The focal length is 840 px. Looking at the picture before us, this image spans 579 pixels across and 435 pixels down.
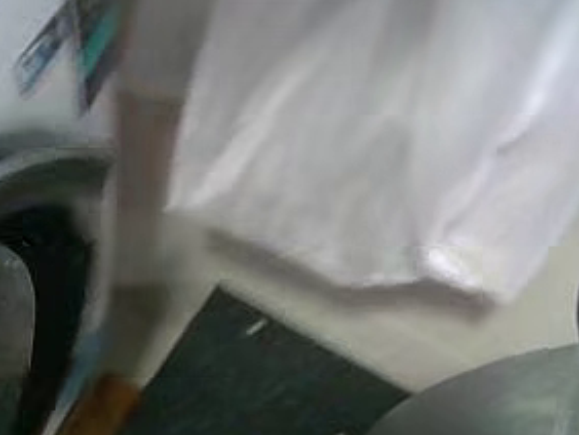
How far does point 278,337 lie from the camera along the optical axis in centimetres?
89.9

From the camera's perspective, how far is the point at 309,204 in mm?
549

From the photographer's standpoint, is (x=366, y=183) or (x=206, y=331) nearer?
(x=366, y=183)

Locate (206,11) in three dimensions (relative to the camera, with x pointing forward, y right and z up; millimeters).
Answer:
(550, -55, 137)

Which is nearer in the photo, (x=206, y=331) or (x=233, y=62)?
(x=233, y=62)

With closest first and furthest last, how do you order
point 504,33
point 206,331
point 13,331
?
point 13,331, point 504,33, point 206,331

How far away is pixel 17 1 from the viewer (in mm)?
379

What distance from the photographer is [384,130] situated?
19.01 inches

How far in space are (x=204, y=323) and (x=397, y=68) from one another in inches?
20.33

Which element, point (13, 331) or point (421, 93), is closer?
point (13, 331)

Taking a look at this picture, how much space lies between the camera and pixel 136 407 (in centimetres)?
83.9

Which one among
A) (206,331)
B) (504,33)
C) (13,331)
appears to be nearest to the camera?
(13,331)

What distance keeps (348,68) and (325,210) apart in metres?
0.112

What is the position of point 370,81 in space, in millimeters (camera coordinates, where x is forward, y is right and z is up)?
(465, 45, 75)

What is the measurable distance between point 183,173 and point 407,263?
16.2cm

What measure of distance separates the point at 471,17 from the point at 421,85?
51 millimetres

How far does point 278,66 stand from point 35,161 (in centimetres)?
16.0

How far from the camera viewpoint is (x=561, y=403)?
0.998ft

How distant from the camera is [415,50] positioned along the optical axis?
0.440 meters

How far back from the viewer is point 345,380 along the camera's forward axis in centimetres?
86.7

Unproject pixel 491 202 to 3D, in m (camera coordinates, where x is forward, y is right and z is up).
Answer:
(0.489, 0.116, 0.009)

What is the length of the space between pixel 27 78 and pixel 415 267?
27.2 centimetres

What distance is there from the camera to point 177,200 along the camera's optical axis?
0.582m
